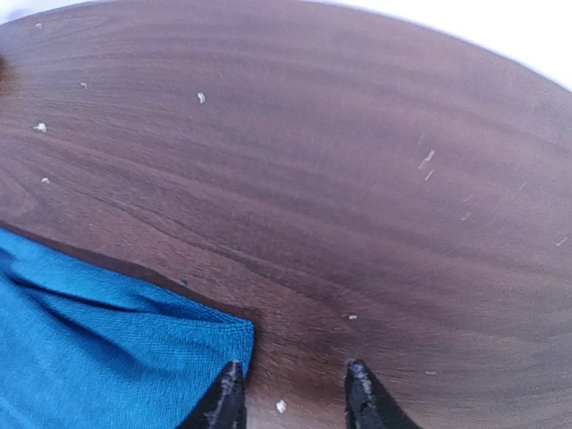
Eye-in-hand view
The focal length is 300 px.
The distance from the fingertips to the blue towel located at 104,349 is 10.0 centimeters.
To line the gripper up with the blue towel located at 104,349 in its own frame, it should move 9.5 centimeters left and 2.4 centimeters down.
